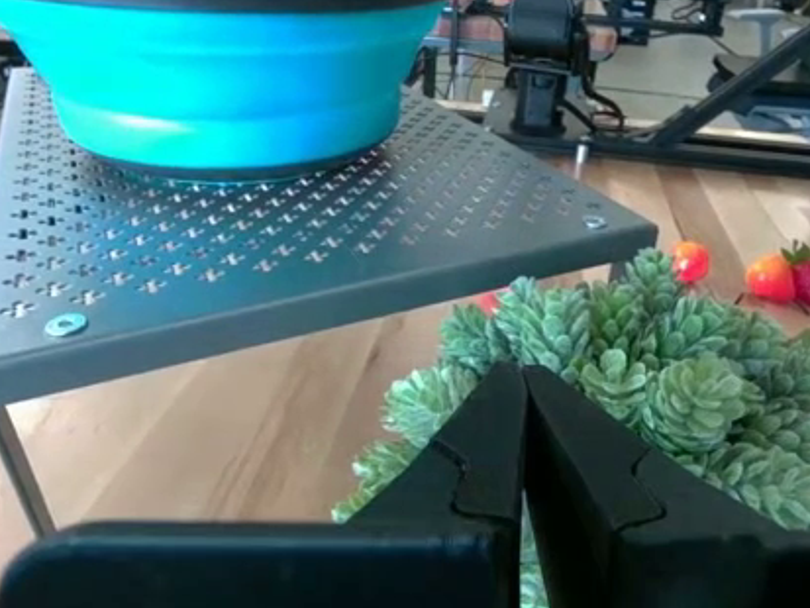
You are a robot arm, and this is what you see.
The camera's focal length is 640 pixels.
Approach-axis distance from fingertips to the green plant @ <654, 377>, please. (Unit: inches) approximately 1.9 inches
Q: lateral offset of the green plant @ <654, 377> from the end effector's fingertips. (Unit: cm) right by 3.8 centimeters
